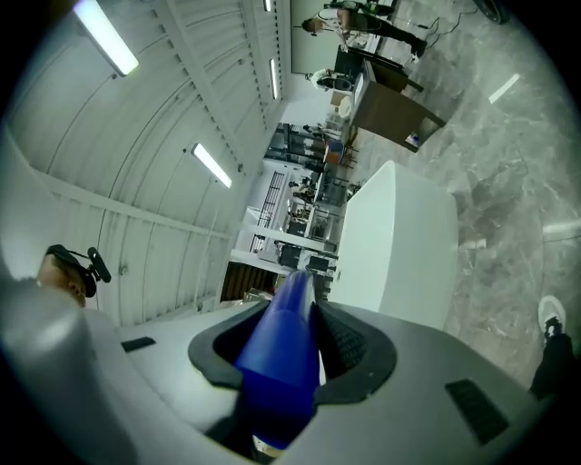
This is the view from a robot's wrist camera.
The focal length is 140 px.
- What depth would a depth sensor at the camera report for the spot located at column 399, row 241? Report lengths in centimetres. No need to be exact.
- about 53 cm
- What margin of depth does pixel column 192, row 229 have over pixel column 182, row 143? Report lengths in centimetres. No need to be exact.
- about 60 cm
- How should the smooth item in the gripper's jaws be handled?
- Hold it firmly enough to prevent slipping, but without squeezing it excessively.
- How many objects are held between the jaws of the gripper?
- One object
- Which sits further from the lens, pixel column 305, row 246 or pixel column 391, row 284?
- pixel column 305, row 246
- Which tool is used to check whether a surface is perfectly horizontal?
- A spirit level
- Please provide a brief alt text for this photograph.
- Sideways fisheye view of a gripper in a workshop
